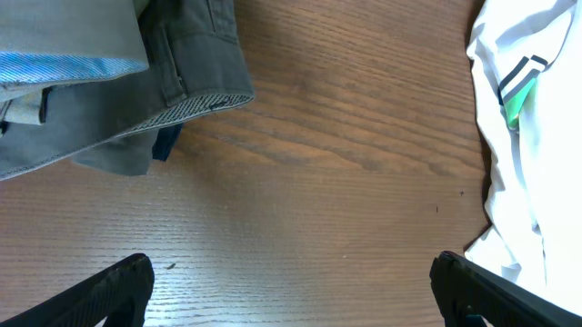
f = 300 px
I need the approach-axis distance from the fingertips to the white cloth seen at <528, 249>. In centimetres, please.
18.6 centimetres.
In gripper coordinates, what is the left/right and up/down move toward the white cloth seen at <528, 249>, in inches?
Right 10.6 inches, down 6.4 inches.
